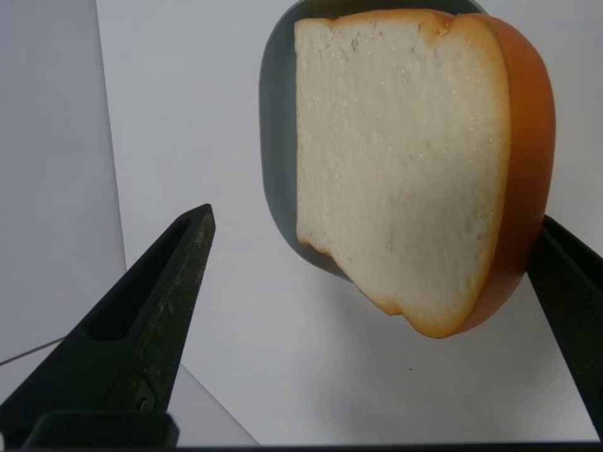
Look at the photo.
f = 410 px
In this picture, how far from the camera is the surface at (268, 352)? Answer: Maybe 33.6 centimetres.
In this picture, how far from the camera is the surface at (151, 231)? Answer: Maybe 42.8 centimetres.
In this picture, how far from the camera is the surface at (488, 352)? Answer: Maybe 19.1 centimetres.
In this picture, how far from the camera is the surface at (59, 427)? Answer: Maybe 5.8 centimetres.
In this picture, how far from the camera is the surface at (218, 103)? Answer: Maybe 28.8 centimetres.
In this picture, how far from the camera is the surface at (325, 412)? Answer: Maybe 30.3 centimetres.
